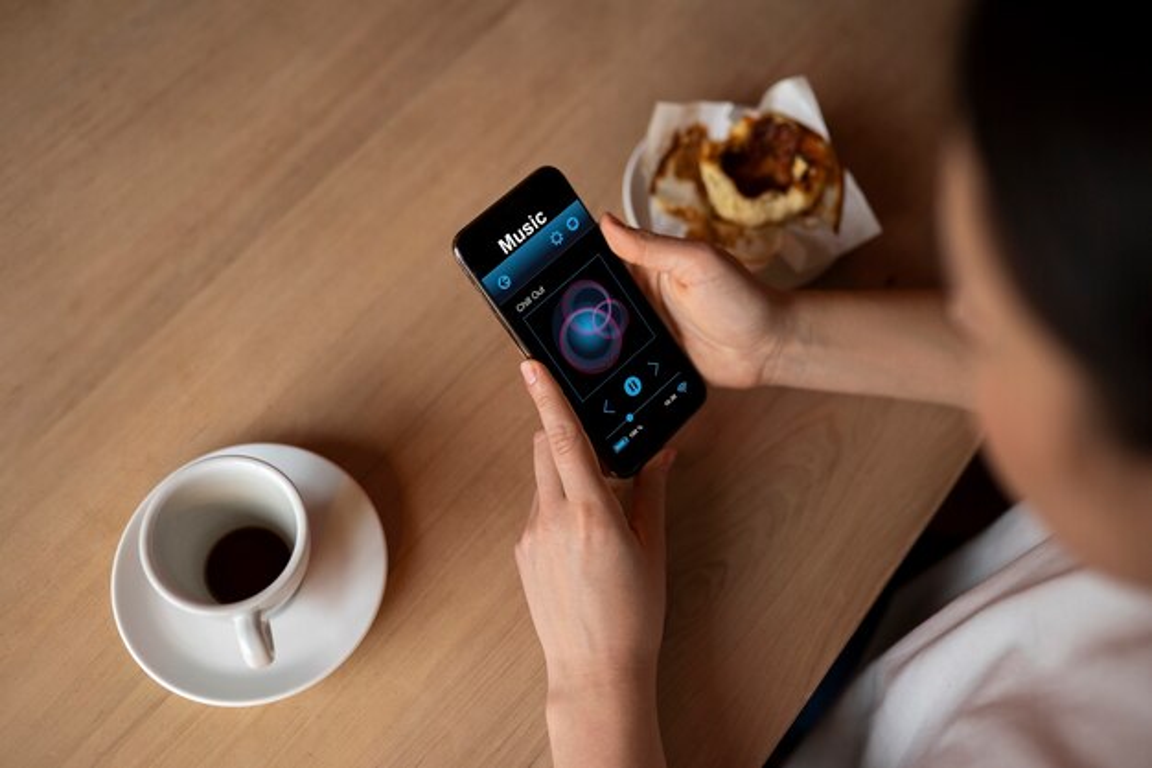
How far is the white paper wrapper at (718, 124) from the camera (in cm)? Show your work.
Opposite edges: (623, 214), (876, 215)
Physical size across the view ≈ 18.4 cm
Size in the image = √((876 - 623)² + (215 - 214)²) = 253 px
Focal length ≈ 960 px
Depth = focal length · physical size / size in the image = 960 · 18.4 / 253 = 69.8 cm
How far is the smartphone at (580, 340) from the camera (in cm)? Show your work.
Opposite edges: (497, 200), (666, 445)
Physical size across the view ≈ 18.6 cm
Size in the image = √((666 - 497)² + (445 - 200)²) = 298 px
Depth = focal length · physical size / size in the image = 960 · 18.6 / 298 = 59.9 cm
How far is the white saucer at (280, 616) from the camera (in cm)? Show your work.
Opposite edges: (110, 575), (387, 575)
Physical size across the view ≈ 16.2 cm
Size in the image = 387 - 110 = 277 px
Depth = focal length · physical size / size in the image = 960 · 16.2 / 277 = 56.1 cm
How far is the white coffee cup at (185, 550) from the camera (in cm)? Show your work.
Opposite edges: (252, 457), (252, 669)
Physical size across the view ≈ 11.6 cm
Size in the image = 669 - 457 = 212 px
Depth = focal length · physical size / size in the image = 960 · 11.6 / 212 = 52.5 cm
